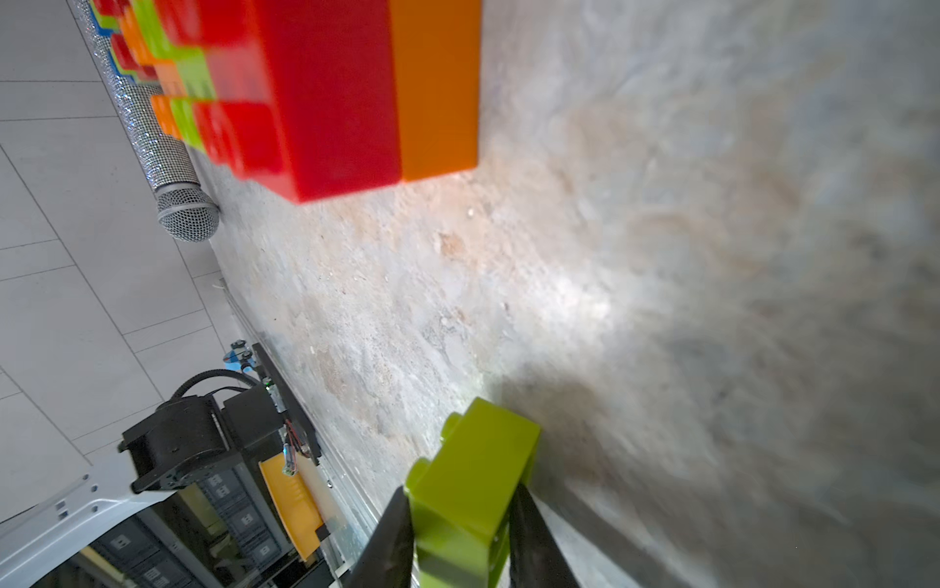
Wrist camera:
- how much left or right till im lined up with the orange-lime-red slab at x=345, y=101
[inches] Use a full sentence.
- I need to move sideways to line up with the orange-lime-red slab at x=345, y=101, and the move is 0.7 inches to the left.
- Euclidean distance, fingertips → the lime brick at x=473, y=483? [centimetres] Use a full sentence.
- From the end effector fingertips to the lime brick at x=473, y=483 it is 2.1 centimetres.
